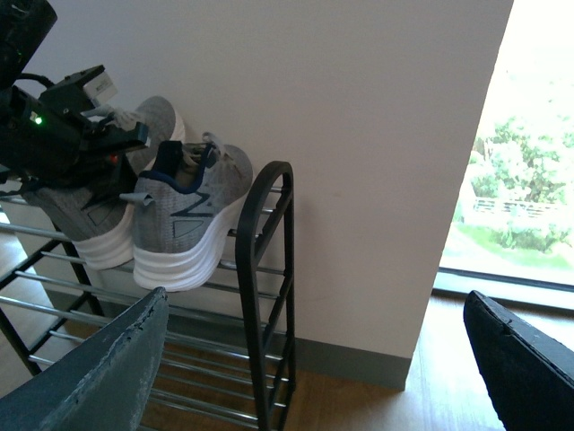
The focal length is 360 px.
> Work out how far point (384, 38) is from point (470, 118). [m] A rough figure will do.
0.15 m.
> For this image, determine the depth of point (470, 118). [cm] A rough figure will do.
45 cm.
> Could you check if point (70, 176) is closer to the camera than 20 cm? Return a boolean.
False
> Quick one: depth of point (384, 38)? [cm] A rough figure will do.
41 cm.
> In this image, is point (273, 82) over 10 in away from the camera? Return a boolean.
True
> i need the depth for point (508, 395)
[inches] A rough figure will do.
3 in.
